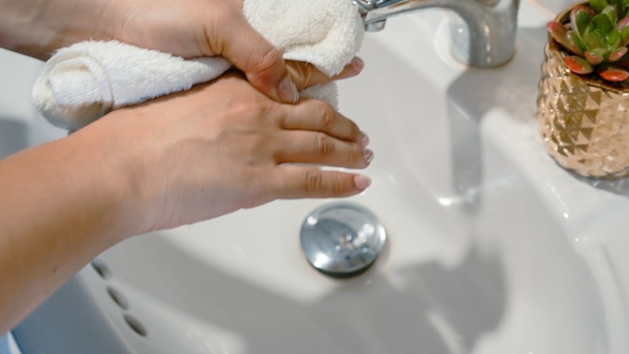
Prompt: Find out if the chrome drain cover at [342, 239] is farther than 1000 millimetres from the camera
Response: Nope.

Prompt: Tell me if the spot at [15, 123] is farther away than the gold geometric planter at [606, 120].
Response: Yep.

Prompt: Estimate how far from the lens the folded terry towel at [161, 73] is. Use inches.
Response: Roughly 25 inches.

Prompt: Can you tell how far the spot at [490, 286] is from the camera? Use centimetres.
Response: 73 centimetres, roughly.

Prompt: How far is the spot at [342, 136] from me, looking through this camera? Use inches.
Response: 26 inches, roughly.

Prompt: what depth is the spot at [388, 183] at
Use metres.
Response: Maybe 0.83 metres.

